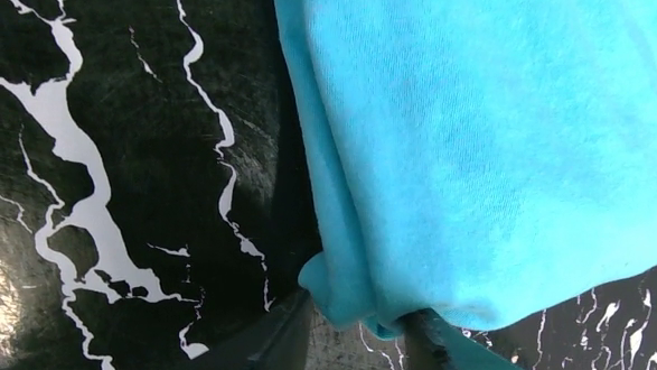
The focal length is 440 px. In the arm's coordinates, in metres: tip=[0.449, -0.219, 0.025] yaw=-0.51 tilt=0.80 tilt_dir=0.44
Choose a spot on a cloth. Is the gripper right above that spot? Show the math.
Cloth: pixel (510, 131)
Where the gripper would land: (354, 307)
Offset right in the image ≈ 0.037 m
Offset up in the image ≈ 0.059 m
Image right, in the arm's axes = (cos(yaw), sin(yaw)) = (cos(-0.51), sin(-0.51)) = (0.873, -0.488)
Image up, in the arm's axes = (-sin(yaw), cos(yaw)) = (0.488, 0.873)
Move = offset right * image right + offset up * image up = 0.037 * (0.873, -0.488) + 0.059 * (0.488, 0.873) = (0.061, 0.033) m
Goal = tip + move = (0.449, -0.219) + (0.061, 0.033) = (0.510, -0.186) m
Length of the move = sqrt(0.061^2 + 0.033^2) = 0.069 m
Lined up (within 0.02 m)? 0.069 >= 0.02, so no
